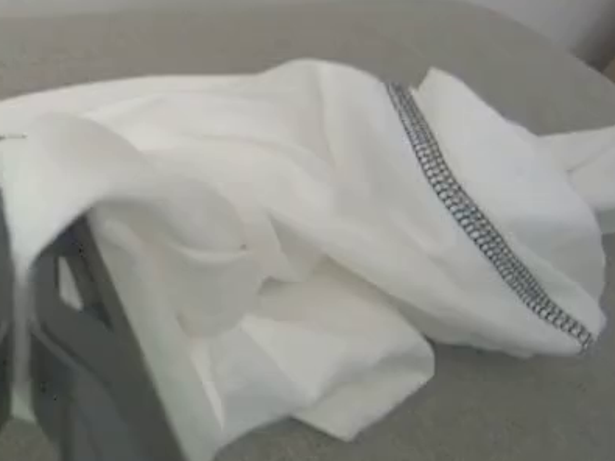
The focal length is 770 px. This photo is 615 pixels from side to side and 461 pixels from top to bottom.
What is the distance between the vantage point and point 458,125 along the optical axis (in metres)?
0.30

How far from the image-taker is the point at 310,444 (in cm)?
26.1

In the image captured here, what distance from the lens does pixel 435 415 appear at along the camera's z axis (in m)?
0.30

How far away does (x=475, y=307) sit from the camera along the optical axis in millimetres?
280

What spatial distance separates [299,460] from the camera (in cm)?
25.4
